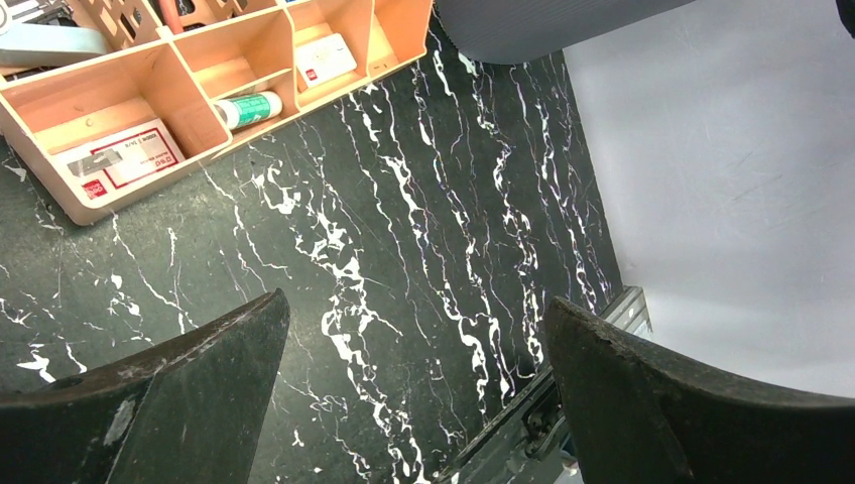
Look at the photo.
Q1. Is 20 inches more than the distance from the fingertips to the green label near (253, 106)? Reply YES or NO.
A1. YES

